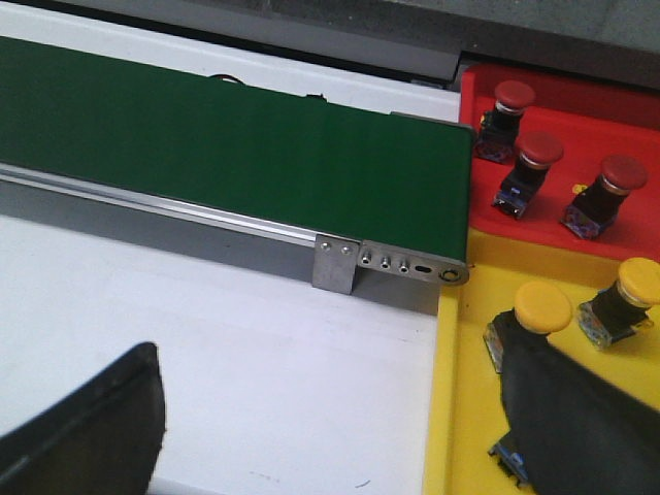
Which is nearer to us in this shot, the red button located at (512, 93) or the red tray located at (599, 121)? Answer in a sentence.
Between the red button located at (512, 93) and the red tray located at (599, 121), the one more in the foreground is the red button.
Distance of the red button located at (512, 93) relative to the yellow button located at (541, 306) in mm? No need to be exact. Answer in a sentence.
The yellow button located at (541, 306) and the red button located at (512, 93) sit about 232 mm from each other.
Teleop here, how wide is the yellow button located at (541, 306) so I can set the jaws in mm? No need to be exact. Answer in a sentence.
Width-wise, the yellow button located at (541, 306) comes in at 36 mm.
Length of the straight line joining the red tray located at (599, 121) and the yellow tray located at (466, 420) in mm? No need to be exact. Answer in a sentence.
Between the red tray located at (599, 121) and the yellow tray located at (466, 420), the distance is 405 mm.
